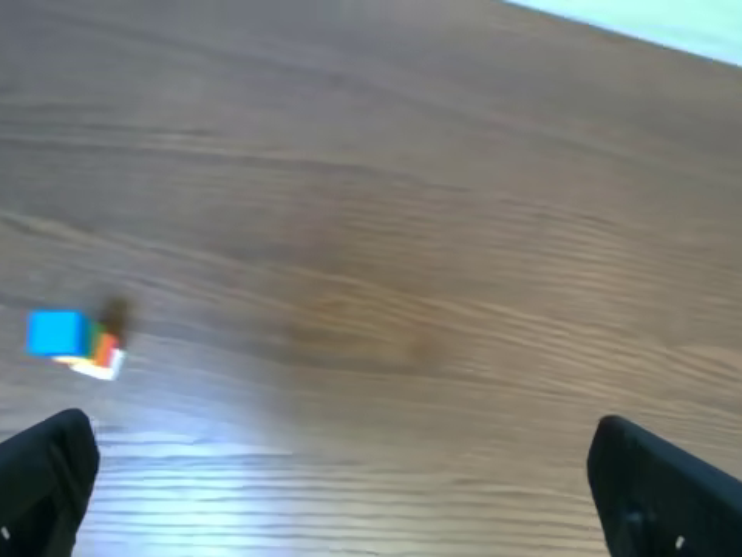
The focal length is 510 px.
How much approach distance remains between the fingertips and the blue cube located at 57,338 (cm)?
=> 17.9 cm.
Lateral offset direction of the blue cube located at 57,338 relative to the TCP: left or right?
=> Left.
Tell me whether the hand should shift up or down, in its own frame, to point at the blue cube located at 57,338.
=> Down.
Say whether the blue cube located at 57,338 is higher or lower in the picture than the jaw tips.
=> Higher.
